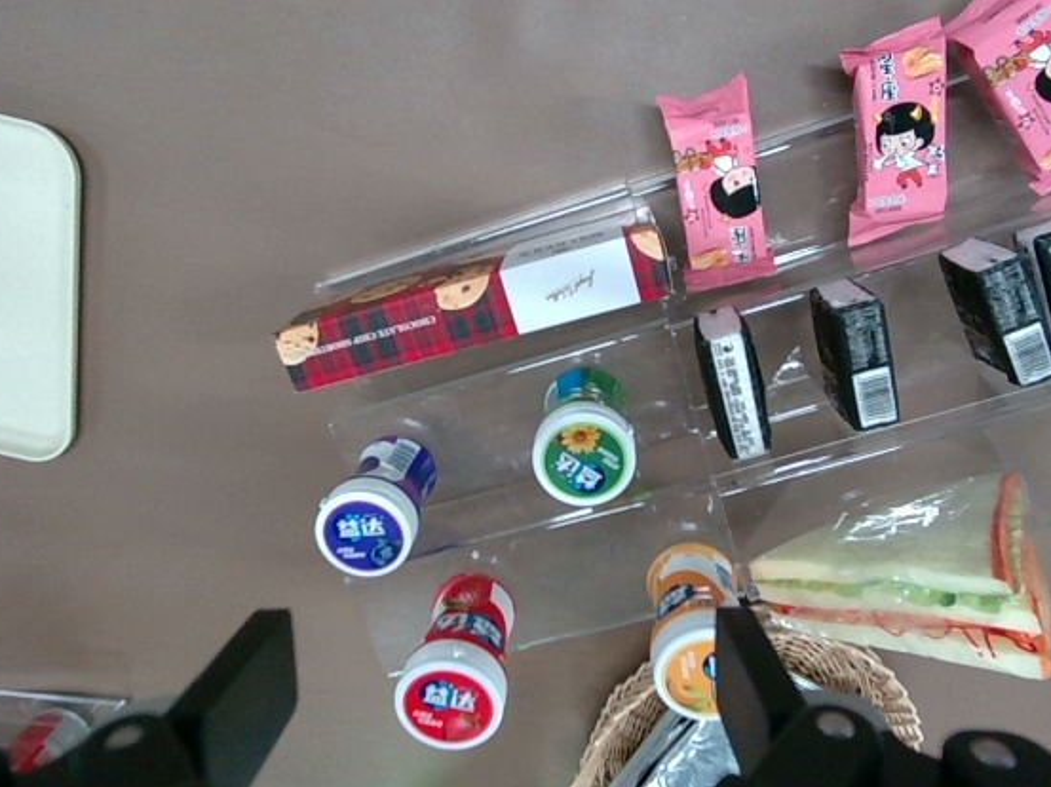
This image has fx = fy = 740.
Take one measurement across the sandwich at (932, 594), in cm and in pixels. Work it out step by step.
Physical size ≈ 12.7 cm
Edges: (793, 627), (1041, 570)
Size in pixels = √((1041 − 793)² + (627 − 570)²) = 254 px
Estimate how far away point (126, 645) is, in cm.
65.0
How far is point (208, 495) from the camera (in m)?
0.599
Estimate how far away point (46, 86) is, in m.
0.511
